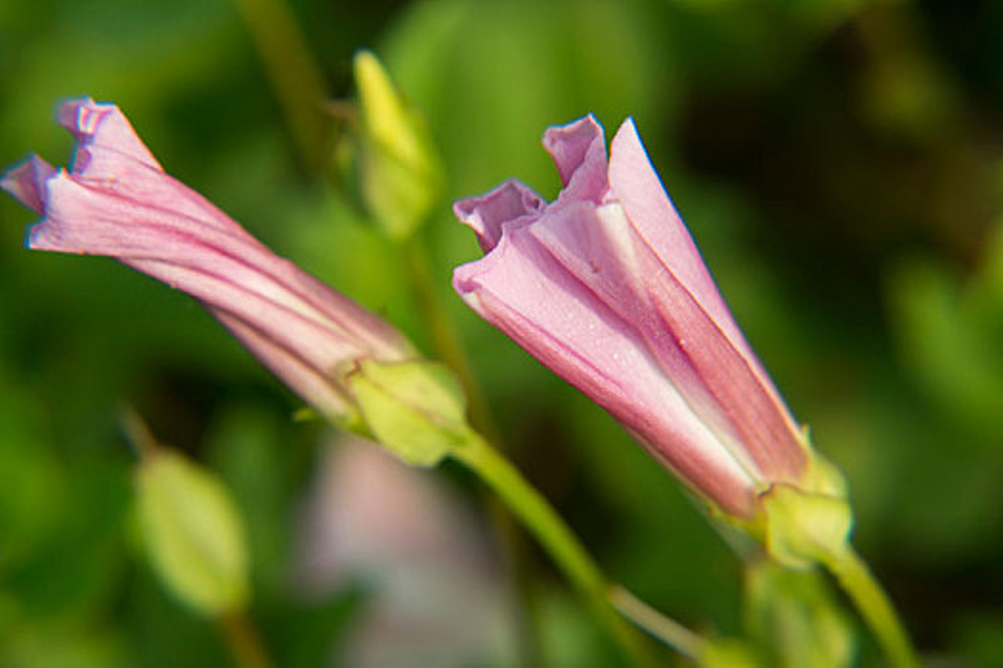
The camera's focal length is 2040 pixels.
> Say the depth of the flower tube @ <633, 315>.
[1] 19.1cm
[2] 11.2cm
[1] 19.1cm
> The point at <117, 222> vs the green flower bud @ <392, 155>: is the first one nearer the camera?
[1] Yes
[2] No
[1] Yes
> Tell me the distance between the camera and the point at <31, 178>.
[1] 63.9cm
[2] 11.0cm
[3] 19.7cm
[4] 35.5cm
[3] 19.7cm
